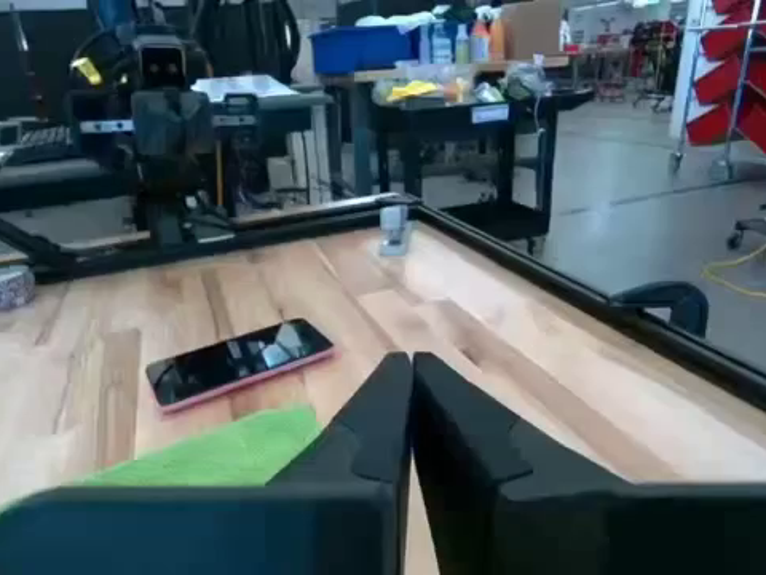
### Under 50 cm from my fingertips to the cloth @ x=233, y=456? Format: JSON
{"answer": true}

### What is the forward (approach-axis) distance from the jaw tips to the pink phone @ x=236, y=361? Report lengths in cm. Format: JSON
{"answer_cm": 30.1}

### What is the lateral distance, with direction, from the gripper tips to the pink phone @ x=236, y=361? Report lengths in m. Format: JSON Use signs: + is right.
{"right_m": -0.119}

